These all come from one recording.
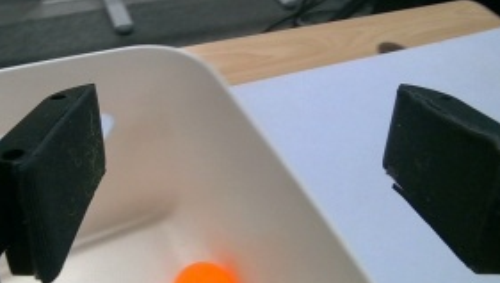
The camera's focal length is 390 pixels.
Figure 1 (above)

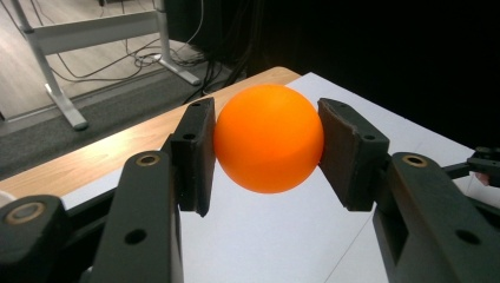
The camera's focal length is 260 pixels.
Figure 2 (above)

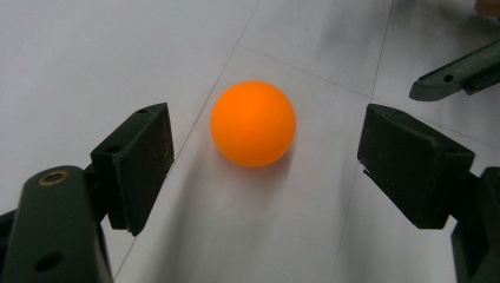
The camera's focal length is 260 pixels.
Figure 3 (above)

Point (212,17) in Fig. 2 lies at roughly 1837 millimeters from the camera.
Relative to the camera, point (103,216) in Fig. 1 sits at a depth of 264 millimeters.
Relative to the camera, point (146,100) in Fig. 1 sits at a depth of 211 millimeters.
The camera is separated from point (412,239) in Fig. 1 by 326 millimeters.
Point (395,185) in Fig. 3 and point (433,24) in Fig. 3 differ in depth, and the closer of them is point (395,185) in Fig. 3.
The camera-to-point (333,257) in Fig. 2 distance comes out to 309 millimeters.
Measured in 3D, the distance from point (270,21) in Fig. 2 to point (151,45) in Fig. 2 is 1313 millimeters.
